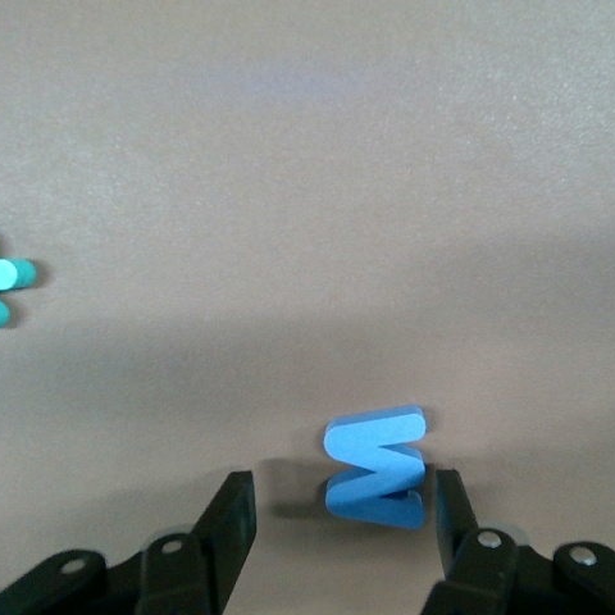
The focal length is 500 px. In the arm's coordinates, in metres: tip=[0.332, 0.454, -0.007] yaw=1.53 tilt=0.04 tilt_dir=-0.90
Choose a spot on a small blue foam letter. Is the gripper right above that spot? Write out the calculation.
Small blue foam letter: pixel (372, 492)
Going straight down, the gripper lands at: (344, 490)
Error right in the picture ≈ 0.010 m
Error up in the picture ≈ 0.003 m
Picture right, in the arm's axes = (cos(yaw), sin(yaw)) = (cos(1.53), sin(1.53)) = (0.041, 0.999)
Picture up, in the arm's axes = (-sin(yaw), cos(yaw)) = (-0.999, 0.041)
Move = error right * picture right + error up * picture up = 0.010 * (0.041, 0.999) + 0.003 * (-0.999, 0.041) = (-0.003, 0.010) m
Goal = tip + move = (0.332, 0.454) + (-0.003, 0.010) = (0.329, 0.464) m
Length of the move = sqrt((-0.003)^2 + 0.010^2) = 0.010 m
Lined up (within 0.02 m)? 0.010 < 0.02, so yes
